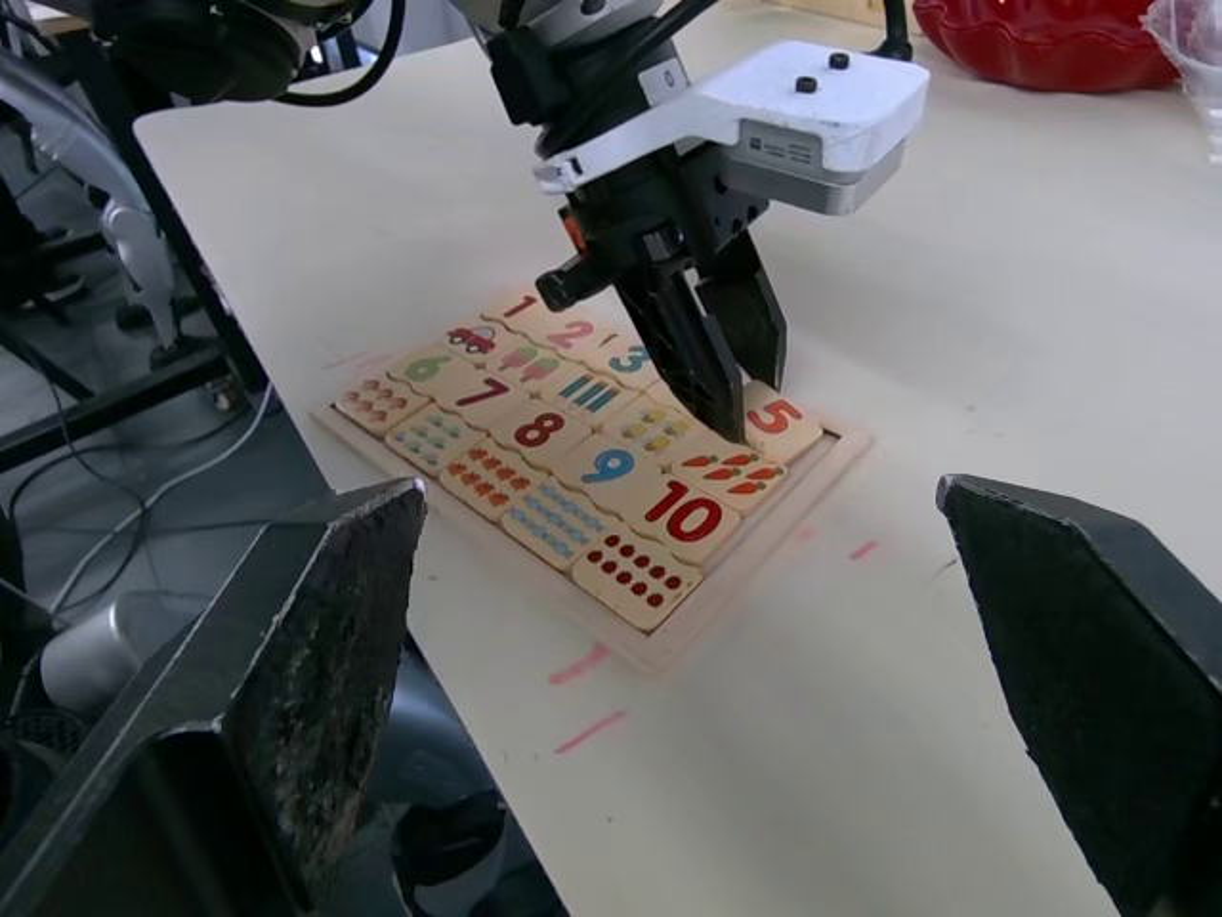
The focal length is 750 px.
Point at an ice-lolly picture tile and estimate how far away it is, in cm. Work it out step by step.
Position in the image: (554, 520)
Edge pixels: (532, 552), (576, 493)
Apparent size = sqrt((576 - 532)^2 + (552 - 493)^2) = 74 px
Actual size: about 2.7 cm
Depth = focal length * actual size / apparent size = 750 * 2.7 / 74 = 27.4 cm
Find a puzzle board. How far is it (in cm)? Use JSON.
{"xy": [545, 434], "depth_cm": 29.5}
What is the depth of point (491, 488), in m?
0.28
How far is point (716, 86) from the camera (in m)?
0.20
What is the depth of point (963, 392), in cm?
29.5
